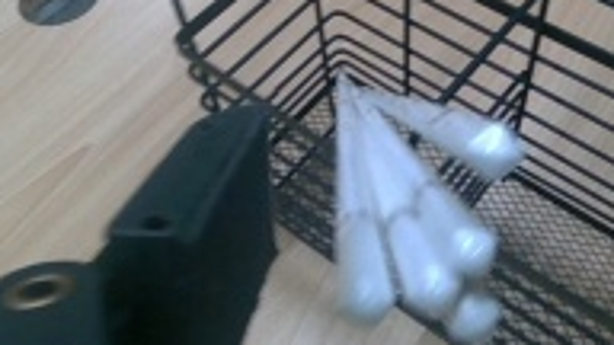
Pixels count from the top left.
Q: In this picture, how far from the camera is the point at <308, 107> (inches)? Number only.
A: 13.3
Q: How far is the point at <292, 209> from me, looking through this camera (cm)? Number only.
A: 31.6
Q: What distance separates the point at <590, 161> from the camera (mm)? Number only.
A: 342
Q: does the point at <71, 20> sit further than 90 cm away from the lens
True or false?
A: False
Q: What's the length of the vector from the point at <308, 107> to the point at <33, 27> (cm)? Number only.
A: 19.6
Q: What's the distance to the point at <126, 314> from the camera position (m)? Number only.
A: 0.072
